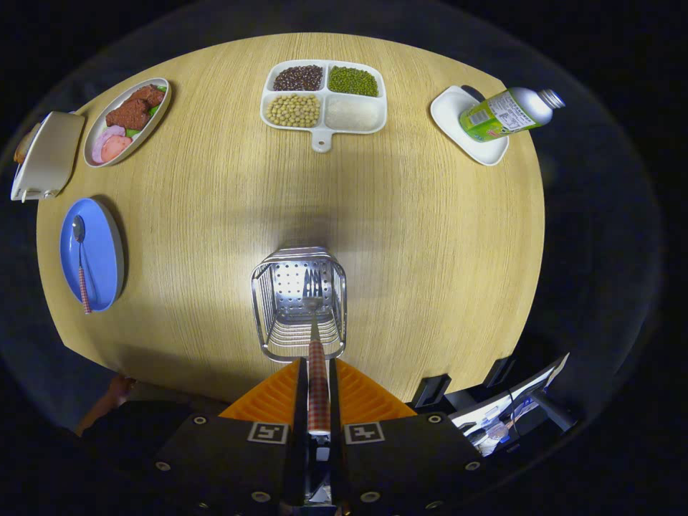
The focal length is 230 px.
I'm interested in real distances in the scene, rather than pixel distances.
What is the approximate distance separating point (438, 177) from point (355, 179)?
108 millimetres

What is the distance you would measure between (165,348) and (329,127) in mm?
448

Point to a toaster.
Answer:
[47,154]

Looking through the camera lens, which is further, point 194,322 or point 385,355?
point 385,355

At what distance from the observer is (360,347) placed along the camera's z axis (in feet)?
1.04

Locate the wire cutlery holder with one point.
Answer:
(299, 304)

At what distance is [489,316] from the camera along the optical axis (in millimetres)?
330

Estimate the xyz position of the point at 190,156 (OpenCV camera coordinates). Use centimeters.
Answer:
(-19.5, -15.6, 23.1)

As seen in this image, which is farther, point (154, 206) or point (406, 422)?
point (154, 206)

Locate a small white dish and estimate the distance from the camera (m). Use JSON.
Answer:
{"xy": [450, 115], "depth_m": 0.249}

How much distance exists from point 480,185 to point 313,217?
0.777ft

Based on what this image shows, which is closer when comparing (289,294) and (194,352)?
(289,294)

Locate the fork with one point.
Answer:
[317,337]

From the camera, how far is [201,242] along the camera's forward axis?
0.26m

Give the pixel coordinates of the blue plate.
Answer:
(102,251)

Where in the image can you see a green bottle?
[504, 115]

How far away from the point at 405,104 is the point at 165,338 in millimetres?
535

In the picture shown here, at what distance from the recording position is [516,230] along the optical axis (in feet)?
0.98

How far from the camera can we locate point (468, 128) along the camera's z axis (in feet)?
0.81

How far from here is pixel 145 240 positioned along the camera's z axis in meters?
0.24

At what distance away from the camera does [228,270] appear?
0.27 m

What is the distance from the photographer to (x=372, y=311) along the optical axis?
0.995 ft

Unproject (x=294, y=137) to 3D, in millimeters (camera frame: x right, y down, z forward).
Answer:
(-55, -165, 242)
